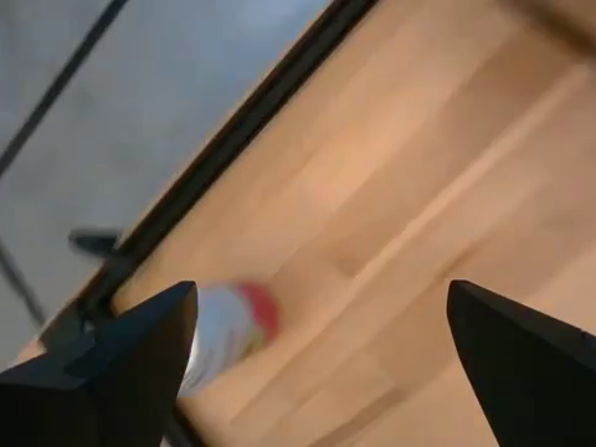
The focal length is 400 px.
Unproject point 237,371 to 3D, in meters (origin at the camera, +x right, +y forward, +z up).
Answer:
(-0.053, 0.344, -0.129)

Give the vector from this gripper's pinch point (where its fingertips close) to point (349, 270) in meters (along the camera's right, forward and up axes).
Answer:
(0.036, 0.214, -0.017)

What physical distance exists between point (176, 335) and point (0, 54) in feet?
6.395

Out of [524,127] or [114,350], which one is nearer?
[114,350]

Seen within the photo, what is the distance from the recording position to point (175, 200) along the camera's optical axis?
368 mm

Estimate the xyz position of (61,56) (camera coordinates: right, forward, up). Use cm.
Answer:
(-86.0, 141.4, 60.7)

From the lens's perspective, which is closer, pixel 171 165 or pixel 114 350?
pixel 114 350

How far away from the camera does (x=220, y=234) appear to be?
1.177 feet

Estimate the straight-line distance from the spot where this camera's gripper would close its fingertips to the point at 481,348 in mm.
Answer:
41

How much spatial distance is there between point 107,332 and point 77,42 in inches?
65.46

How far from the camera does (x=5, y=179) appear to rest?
4.800 feet

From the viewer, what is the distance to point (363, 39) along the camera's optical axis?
333 millimetres

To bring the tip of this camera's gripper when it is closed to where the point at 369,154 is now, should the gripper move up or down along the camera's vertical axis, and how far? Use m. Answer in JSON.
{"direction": "up", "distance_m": 0.075}

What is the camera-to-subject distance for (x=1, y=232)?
4.792ft

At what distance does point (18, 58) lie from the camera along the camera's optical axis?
1482 millimetres

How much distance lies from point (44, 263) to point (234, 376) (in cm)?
136.1

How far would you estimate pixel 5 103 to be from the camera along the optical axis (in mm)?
1487

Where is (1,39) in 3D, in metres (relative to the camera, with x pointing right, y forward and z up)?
(-1.163, 1.515, 0.724)

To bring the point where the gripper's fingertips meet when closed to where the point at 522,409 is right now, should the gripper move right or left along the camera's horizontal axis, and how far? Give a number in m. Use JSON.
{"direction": "right", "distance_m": 0.038}

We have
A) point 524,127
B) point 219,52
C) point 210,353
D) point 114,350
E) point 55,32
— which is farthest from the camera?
point 55,32

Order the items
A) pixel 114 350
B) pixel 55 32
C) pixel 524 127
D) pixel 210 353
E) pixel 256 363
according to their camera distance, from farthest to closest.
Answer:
pixel 55 32, pixel 256 363, pixel 524 127, pixel 210 353, pixel 114 350

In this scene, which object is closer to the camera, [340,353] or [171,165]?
[340,353]

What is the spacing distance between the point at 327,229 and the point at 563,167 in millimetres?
172

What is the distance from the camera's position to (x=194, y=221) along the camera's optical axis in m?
0.368

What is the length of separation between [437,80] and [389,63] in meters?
0.040

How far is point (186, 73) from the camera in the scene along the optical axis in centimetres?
123.8
